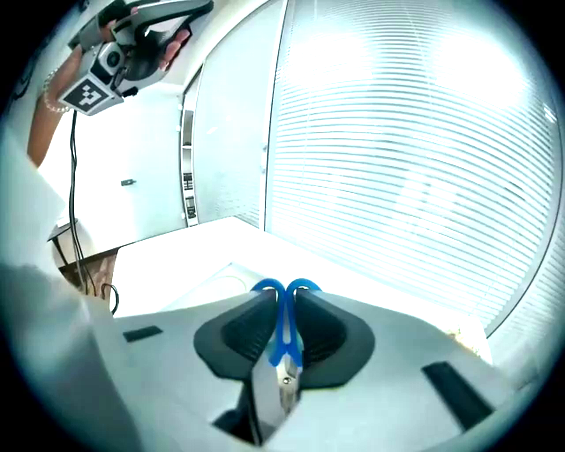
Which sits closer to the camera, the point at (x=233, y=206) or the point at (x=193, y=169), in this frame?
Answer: point at (x=233, y=206)
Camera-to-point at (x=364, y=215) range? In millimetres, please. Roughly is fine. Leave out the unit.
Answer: 383
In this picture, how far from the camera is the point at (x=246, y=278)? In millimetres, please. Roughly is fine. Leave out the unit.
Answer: 259
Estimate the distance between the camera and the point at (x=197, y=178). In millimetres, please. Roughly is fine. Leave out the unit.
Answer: 1102
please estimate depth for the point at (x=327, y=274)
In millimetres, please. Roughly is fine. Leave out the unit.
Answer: 399
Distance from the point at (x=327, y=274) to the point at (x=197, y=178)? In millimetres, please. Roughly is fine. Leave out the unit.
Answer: 1333
